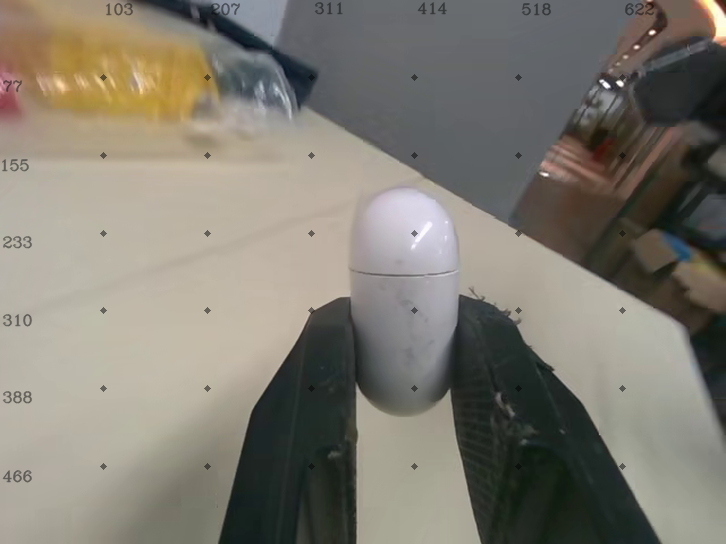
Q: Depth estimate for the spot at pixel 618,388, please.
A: The spot at pixel 618,388 sits about 0.363 meters away.
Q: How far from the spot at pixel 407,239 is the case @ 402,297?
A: Best guess: 0.010 meters.
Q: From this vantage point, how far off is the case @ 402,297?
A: I'd estimate 0.075 meters.
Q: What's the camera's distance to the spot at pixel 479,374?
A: About 0.069 meters from the camera.
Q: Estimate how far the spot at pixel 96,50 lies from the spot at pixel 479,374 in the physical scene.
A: approx 0.415 meters
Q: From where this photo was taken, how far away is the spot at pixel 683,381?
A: Around 0.430 meters.
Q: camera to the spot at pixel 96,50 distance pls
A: It's roughly 0.351 meters from the lens.
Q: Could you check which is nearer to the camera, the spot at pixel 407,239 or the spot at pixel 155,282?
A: Looks like the spot at pixel 407,239.
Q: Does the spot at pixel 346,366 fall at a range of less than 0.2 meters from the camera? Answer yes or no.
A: yes
